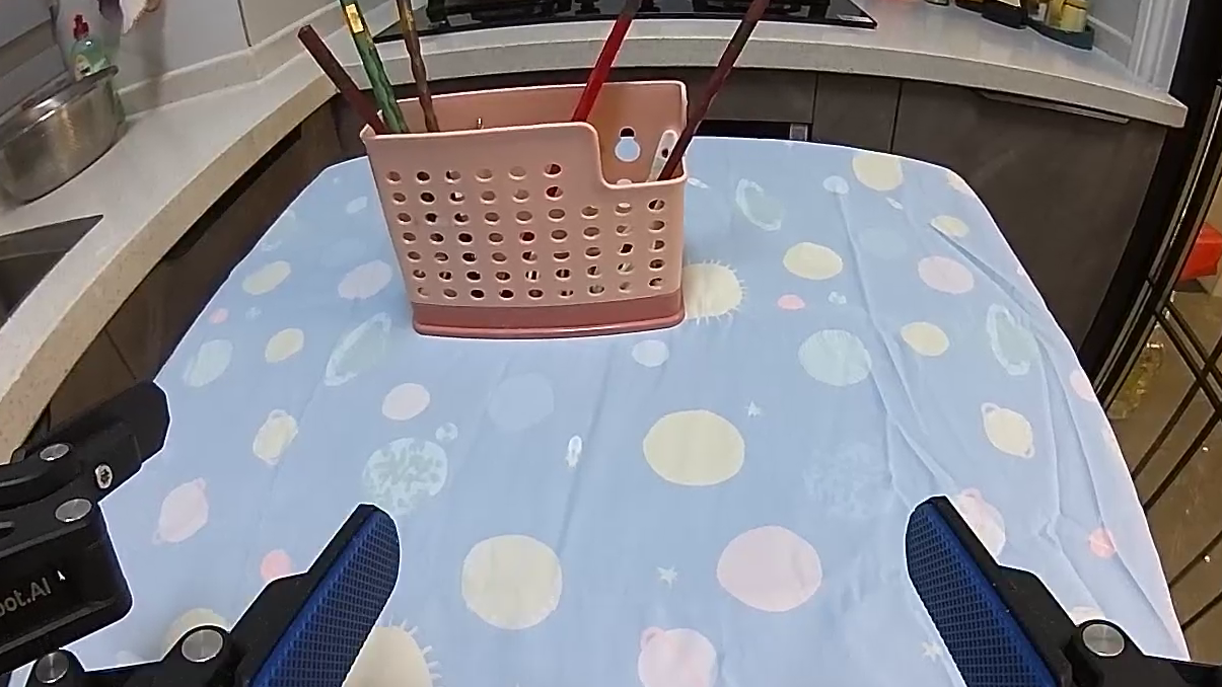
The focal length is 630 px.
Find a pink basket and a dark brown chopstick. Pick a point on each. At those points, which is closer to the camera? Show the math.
Pink basket: at (524, 228), depth: about 35.3 cm
Dark brown chopstick: at (321, 54), depth: about 26.3 cm
Depths: 26.3 < 35.3
Closer: dark brown chopstick
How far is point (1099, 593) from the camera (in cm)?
25.1
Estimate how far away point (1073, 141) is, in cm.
77.9
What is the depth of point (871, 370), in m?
0.377
